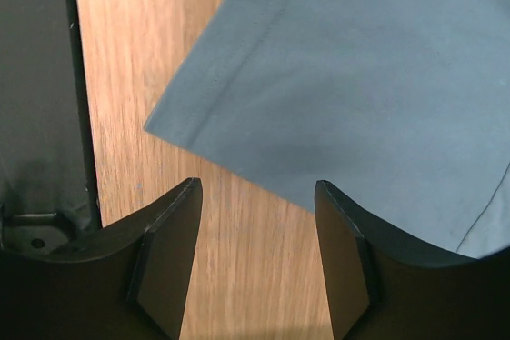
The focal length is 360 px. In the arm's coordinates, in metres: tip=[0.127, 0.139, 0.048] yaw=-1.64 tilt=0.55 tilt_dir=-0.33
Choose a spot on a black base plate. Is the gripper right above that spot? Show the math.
Black base plate: pixel (15, 64)
Spot straight below the gripper: (245, 155)
Gap right in the picture ~ -0.100 m
Gap up in the picture ~ 0.048 m
Picture right, in the arm's axes = (cos(yaw), sin(yaw)) = (cos(-1.64), sin(-1.64)) = (-0.069, -0.998)
Picture up, in the arm's axes = (-sin(yaw), cos(yaw)) = (0.998, -0.069)
Move = gap right * picture right + gap up * picture up = -0.100 * (-0.069, -0.998) + 0.048 * (0.998, -0.069) = (0.055, 0.096) m
Goal = tip + move = (0.127, 0.139) + (0.055, 0.096) = (0.182, 0.235) m
Distance to move = sqrt(0.055**2 + 0.096**2) = 0.111 m
Lined up (within 0.02 m)? 0.111 >= 0.02, so no
